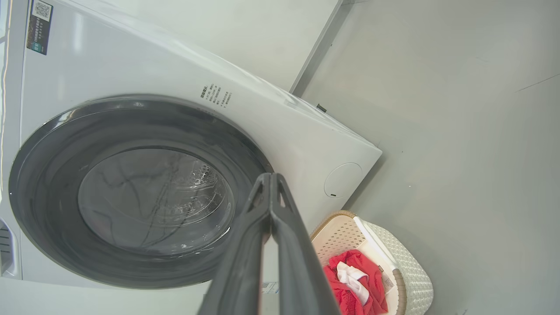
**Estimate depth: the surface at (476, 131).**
413 millimetres

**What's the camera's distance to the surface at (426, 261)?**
425 millimetres

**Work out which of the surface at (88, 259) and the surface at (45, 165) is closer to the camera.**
the surface at (45, 165)

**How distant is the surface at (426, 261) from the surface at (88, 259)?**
708 millimetres

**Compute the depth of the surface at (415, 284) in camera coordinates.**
355 millimetres

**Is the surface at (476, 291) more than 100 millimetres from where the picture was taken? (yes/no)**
yes

